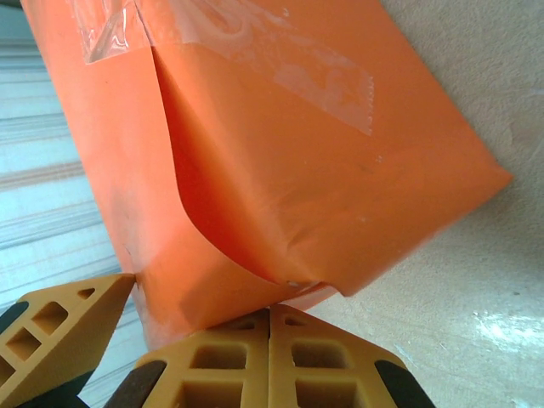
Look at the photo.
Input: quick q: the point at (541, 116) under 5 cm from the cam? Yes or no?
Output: no
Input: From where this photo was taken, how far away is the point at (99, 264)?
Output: about 66.3 cm
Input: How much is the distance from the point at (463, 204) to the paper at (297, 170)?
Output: about 4.2 cm
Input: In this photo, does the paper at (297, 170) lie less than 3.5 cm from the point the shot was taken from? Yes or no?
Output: no
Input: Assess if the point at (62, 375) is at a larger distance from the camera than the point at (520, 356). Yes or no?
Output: yes
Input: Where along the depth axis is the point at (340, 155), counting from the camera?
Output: about 6.4 cm
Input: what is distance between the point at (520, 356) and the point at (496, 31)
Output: about 8.5 cm
